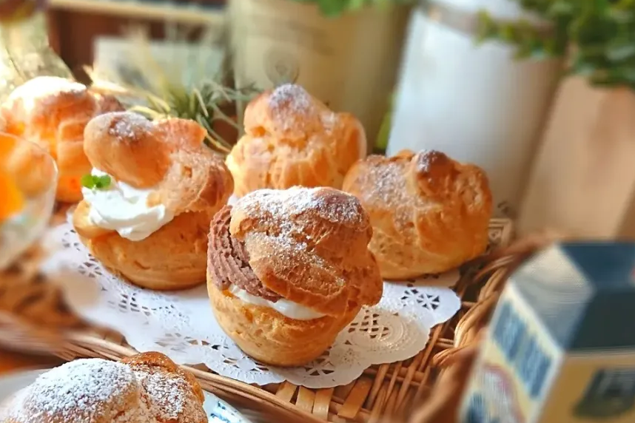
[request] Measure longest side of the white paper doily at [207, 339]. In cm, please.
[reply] About 12.9cm.
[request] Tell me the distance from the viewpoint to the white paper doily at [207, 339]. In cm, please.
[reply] About 35.1cm.
